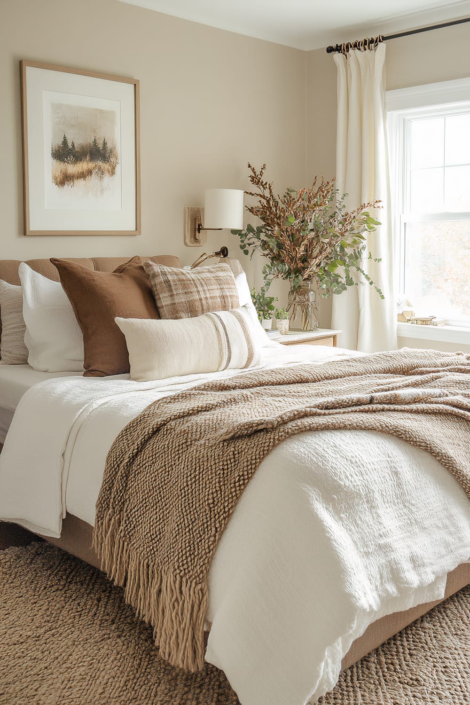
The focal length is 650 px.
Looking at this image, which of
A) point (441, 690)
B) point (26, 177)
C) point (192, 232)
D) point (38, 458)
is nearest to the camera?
point (441, 690)

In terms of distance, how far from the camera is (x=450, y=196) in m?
4.16

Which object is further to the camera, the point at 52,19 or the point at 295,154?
the point at 295,154

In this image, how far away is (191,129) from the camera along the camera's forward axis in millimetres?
4004

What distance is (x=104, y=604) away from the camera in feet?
7.07

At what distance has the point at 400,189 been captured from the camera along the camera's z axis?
4.36m

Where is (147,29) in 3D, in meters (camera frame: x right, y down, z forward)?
(-0.50, -1.84, 3.72)

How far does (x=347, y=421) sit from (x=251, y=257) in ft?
8.45

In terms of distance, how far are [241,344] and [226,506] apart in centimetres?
123

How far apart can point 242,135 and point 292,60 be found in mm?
747

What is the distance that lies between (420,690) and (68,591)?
1178mm

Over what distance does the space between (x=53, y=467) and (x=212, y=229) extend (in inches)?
87.4

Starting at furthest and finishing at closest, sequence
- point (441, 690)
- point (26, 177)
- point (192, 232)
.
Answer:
point (192, 232) → point (26, 177) → point (441, 690)

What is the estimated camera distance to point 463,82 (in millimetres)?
3838

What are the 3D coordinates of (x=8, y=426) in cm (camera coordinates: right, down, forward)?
(-95, 31, 272)

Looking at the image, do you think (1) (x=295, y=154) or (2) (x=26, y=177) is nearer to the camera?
(2) (x=26, y=177)

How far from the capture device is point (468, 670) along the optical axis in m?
1.83

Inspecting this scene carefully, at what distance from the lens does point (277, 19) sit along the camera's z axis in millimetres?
4062

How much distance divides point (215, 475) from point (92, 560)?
2.53ft

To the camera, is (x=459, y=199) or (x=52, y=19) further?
(x=459, y=199)

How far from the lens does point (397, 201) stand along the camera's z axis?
4.38m

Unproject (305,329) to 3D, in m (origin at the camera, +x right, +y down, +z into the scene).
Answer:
(0.45, -0.15, 4.16)

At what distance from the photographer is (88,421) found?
214 centimetres
